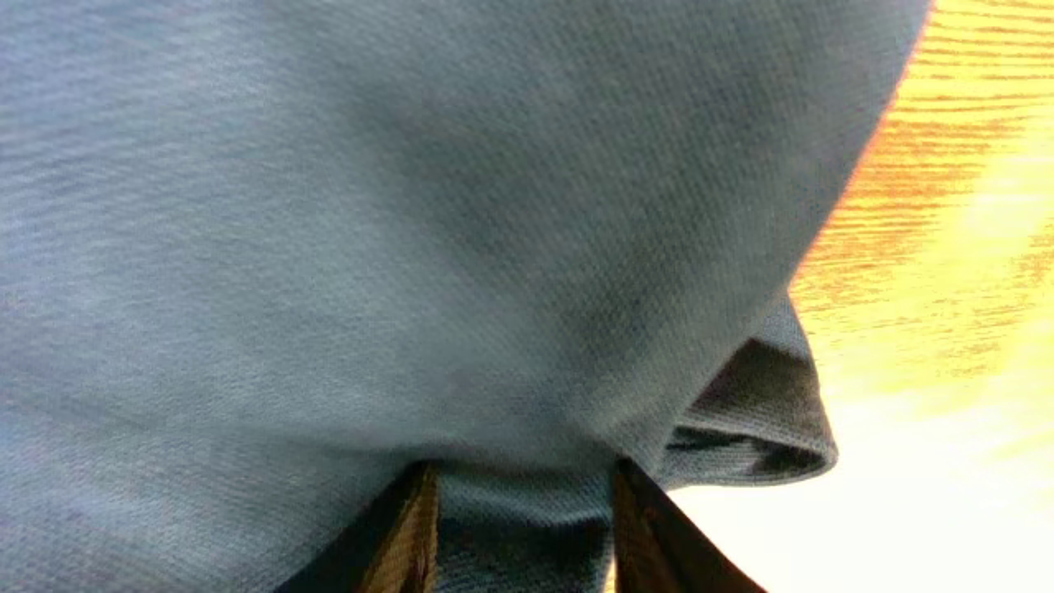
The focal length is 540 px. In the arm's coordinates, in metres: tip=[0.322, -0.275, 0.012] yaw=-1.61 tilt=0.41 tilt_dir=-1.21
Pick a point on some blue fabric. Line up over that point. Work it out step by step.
Blue fabric: pixel (407, 231)
Spot straight below the gripper: (499, 448)
Gap right in the image: about -0.016 m
Gap up in the image: about 0.044 m
Image right, in the arm's axes = (cos(yaw), sin(yaw)) = (cos(-1.61), sin(-1.61)) = (-0.039, -0.999)
Image up, in the arm's axes = (-sin(yaw), cos(yaw)) = (0.999, -0.039)
Move = gap right * image right + gap up * image up = -0.016 * (-0.039, -0.999) + 0.044 * (0.999, -0.039) = (0.045, 0.014) m
New position = tip + move = (0.322, -0.275) + (0.045, 0.014) = (0.367, -0.261) m
Length of the move = sqrt(0.045^2 + 0.014^2) = 0.047 m
Already lined up (within 0.02 m)? 0.047 >= 0.02, so no
